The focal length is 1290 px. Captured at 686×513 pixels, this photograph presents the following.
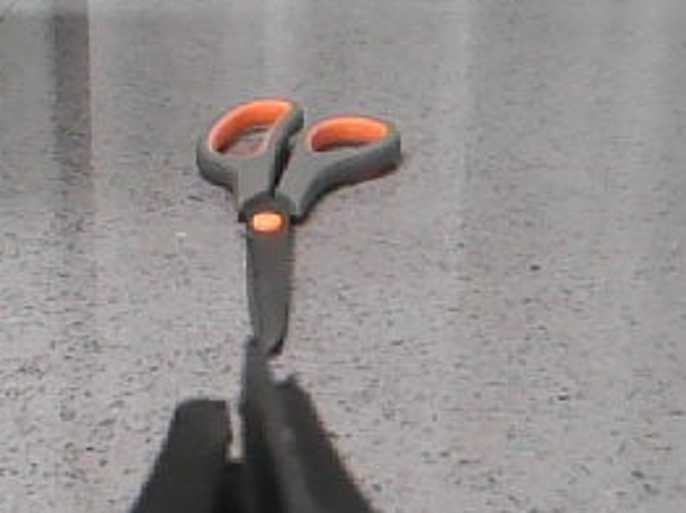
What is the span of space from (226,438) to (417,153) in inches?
16.63

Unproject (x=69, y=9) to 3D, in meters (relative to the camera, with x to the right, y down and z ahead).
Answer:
(-0.156, -0.141, 0.720)

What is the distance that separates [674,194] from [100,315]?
0.740 feet

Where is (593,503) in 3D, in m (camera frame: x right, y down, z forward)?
(0.056, 0.056, 0.308)

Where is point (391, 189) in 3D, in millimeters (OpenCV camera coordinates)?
(18, -25, 483)

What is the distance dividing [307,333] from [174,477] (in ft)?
0.919

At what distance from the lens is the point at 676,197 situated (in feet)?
1.597

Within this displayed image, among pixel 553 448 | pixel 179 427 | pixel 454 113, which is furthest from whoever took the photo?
pixel 454 113

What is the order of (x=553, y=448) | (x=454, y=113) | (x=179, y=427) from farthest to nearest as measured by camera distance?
(x=454, y=113) → (x=553, y=448) → (x=179, y=427)

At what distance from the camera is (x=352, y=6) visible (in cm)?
75.2

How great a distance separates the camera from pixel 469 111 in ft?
1.883

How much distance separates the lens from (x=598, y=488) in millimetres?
315

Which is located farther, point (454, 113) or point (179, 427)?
point (454, 113)

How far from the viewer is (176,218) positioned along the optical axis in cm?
44.9

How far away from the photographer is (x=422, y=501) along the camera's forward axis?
305mm

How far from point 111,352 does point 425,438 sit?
0.301 feet

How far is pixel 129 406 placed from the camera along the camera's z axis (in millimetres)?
334

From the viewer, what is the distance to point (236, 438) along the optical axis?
4.35 inches

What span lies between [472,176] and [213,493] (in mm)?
412

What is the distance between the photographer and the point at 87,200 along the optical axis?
18.10 inches

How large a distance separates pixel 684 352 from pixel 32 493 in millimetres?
187
